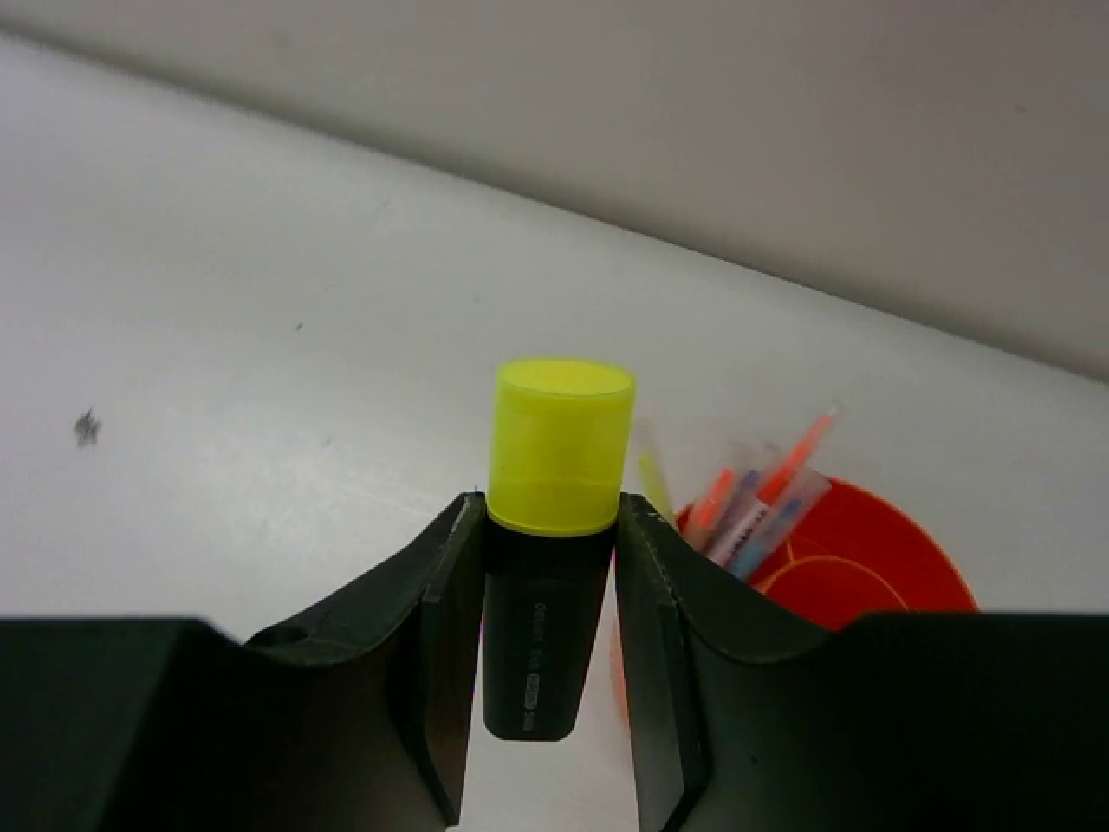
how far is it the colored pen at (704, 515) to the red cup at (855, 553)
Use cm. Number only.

8.0

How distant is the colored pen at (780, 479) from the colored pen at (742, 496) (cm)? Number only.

2.1

